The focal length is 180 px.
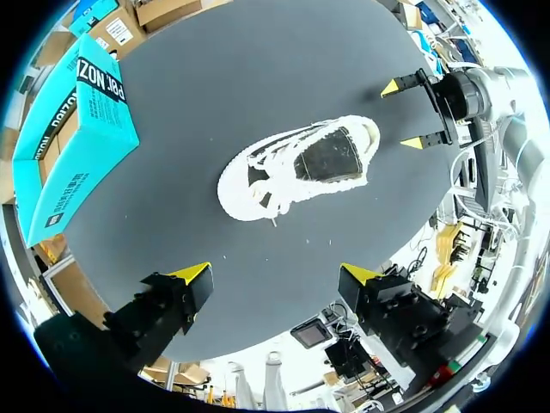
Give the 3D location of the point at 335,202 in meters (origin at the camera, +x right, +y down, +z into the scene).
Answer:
(0.101, 0.001, 0.302)

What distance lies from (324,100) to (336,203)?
181 millimetres

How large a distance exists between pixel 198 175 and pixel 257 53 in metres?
0.231

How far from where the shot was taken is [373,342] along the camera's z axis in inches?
26.80

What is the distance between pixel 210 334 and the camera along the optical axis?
30.2 cm

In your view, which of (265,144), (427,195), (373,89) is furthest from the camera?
(427,195)

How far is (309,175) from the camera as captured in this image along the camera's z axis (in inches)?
7.90

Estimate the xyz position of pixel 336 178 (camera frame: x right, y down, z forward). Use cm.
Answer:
(6.7, -2.7, 19.6)

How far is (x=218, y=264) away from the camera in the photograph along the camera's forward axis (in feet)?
0.921

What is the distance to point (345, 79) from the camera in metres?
0.269

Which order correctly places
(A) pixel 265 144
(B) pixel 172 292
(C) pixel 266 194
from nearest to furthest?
1. (B) pixel 172 292
2. (C) pixel 266 194
3. (A) pixel 265 144

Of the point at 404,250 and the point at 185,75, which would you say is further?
the point at 404,250

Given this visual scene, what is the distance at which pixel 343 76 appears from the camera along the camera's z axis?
0.878ft

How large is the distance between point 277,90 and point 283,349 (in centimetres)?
194.8

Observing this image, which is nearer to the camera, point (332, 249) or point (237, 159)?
point (237, 159)

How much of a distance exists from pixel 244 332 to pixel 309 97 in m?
0.477

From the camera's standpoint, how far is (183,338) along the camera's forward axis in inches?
11.53

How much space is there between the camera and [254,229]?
11.13 inches

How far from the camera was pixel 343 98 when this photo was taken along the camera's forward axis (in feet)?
0.901

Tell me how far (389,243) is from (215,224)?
0.365 meters

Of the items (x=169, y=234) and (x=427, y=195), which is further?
(x=427, y=195)

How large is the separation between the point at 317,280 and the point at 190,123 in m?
0.356

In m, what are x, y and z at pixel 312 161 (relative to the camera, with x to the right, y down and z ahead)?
(0.040, -0.045, 0.196)
